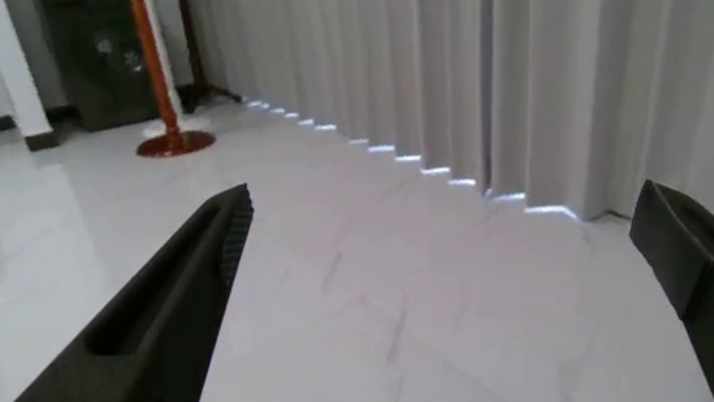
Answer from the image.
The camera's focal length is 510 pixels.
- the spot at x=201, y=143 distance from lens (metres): 2.7
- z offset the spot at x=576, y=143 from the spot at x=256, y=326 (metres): 0.3
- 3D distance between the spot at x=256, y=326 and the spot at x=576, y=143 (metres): 1.1
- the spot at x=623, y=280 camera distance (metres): 1.3
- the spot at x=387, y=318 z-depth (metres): 1.3
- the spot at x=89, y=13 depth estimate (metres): 3.0
